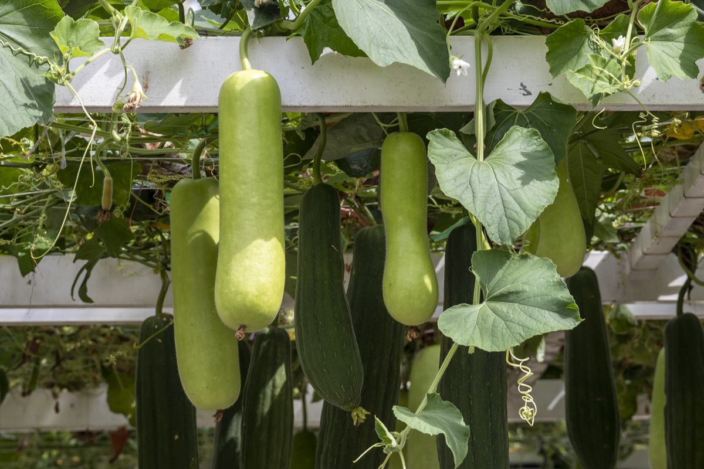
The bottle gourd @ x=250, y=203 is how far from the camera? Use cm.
177 cm

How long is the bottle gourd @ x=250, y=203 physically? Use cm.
34 cm

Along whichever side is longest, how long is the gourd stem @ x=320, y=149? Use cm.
11 cm

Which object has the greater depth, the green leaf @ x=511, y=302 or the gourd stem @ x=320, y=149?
the gourd stem

